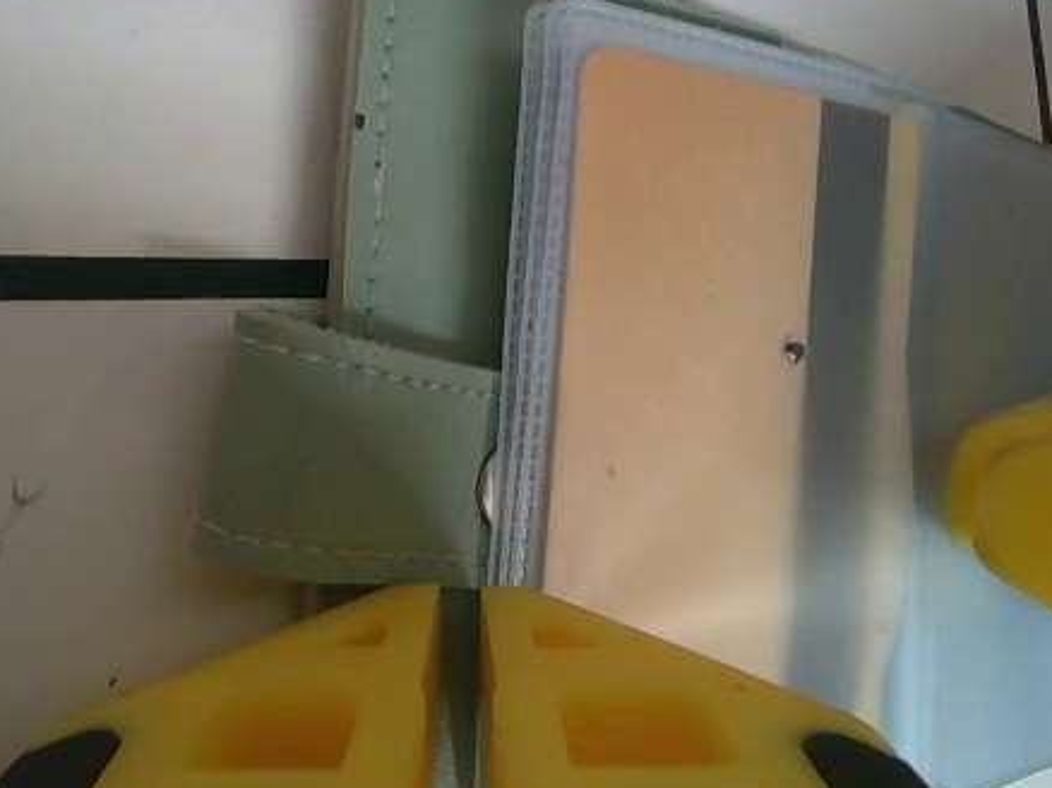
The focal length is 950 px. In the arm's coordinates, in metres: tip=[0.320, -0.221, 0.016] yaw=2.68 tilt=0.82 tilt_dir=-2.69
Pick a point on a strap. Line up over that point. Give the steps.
Strap: at (351, 440)
Where the gripper would land: (422, 617)
Offset right in the picture: about -0.015 m
Offset up in the picture: about 0.018 m
Picture right, in the arm's axes = (cos(yaw), sin(yaw)) = (cos(2.68), sin(2.68)) = (-0.895, 0.445)
Picture up, in the arm's axes = (-sin(yaw), cos(yaw)) = (-0.445, -0.895)
Move = offset right * picture right + offset up * picture up = -0.015 * (-0.895, 0.445) + 0.018 * (-0.445, -0.895) = (0.005, -0.023) m
New position = tip + move = (0.320, -0.221) + (0.005, -0.023) = (0.325, -0.244) m
Distance to move = sqrt(0.005^2 + (-0.023)^2) = 0.024 m
Lined up before moving (within 0.02 m)? 0.024 >= 0.02, so no
